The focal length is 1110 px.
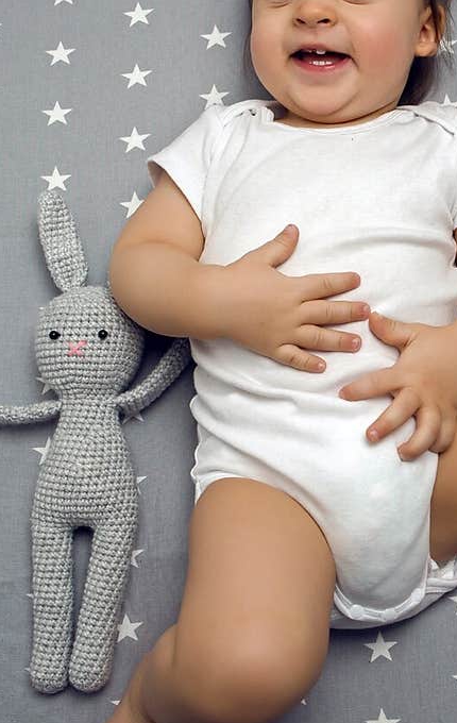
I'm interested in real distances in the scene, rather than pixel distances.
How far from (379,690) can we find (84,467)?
312 mm

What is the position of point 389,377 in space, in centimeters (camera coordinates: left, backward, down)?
(-13, -89, 1)

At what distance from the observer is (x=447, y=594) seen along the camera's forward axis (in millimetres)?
955

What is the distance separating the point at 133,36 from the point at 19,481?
18.6 inches

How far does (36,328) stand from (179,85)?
0.99 feet

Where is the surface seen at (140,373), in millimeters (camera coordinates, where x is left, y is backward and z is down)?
(81, -1051, 11)

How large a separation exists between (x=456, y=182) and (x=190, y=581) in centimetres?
42

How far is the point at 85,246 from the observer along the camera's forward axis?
3.56ft

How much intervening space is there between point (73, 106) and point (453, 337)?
0.47m

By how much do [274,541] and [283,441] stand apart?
8 centimetres

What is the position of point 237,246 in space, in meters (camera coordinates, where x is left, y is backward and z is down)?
(-0.01, -0.97, -0.10)

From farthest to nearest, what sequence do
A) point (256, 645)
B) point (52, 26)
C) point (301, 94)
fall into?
point (52, 26) → point (301, 94) → point (256, 645)

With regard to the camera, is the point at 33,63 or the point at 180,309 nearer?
the point at 180,309

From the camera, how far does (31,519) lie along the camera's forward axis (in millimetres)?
988

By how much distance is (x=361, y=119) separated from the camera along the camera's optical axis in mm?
1031

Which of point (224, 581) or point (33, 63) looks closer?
point (224, 581)

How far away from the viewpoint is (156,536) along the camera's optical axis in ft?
3.26

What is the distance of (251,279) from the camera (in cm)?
92

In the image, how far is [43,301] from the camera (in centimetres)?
107

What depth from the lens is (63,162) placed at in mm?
1118

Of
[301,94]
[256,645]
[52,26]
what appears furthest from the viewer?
[52,26]

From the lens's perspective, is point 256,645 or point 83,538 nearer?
point 256,645

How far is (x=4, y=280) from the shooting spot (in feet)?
3.55
